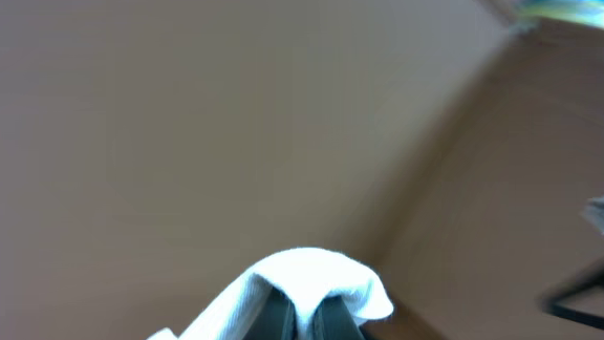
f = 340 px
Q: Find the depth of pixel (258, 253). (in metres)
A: 0.593
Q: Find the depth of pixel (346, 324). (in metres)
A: 0.065
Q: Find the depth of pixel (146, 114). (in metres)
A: 0.376
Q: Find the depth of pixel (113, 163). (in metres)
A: 0.380
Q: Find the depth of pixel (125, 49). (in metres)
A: 0.334
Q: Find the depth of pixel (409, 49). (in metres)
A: 0.576
